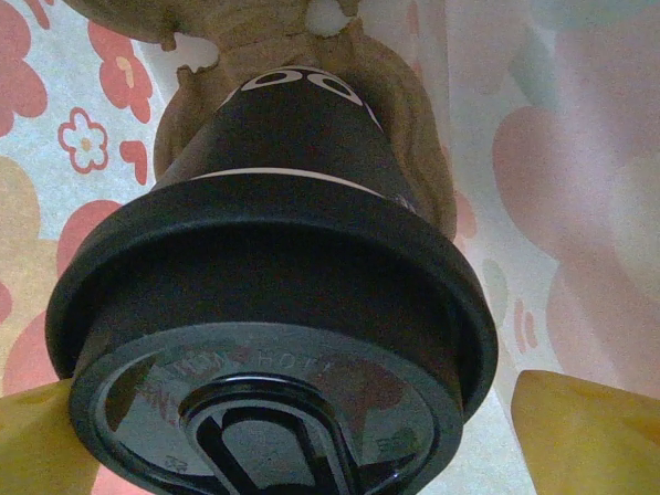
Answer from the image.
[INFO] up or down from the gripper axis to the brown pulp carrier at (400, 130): up
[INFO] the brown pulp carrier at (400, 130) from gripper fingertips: 0.115 m
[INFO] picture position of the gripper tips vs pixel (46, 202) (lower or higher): lower
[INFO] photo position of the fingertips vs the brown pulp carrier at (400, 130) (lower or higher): lower
